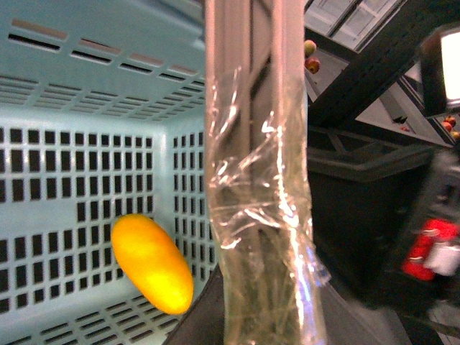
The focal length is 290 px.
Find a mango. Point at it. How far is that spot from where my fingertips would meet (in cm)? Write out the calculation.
Where the fingertips would meet: at (259, 228), depth ≈ 10.2 cm
Mango: at (152, 264), depth ≈ 27.8 cm
Ahead = object depth - fingertip depth = 27.8 - 10.2 = 17.6 cm
Right of the fingertips ≈ -8.6 cm
Down from the fingertips ≈ 6.7 cm
Total distance = sqrt(ahead^2 + right^2 + down^2) = sqrt(17.6^2 + (-8.6)^2 + 6.7^2) = 20.7 cm
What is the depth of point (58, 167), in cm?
29.5
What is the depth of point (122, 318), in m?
0.293
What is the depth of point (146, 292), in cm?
27.2
